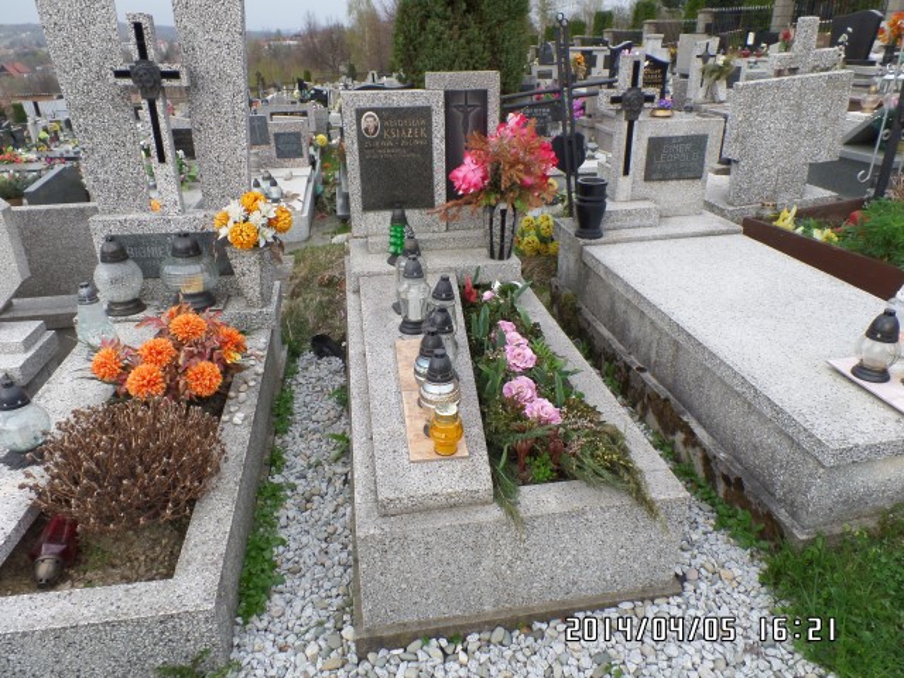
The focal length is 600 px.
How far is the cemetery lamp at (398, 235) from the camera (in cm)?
300.5
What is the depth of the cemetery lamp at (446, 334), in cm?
197.7
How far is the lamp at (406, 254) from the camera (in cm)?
256.1
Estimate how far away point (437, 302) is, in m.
2.16
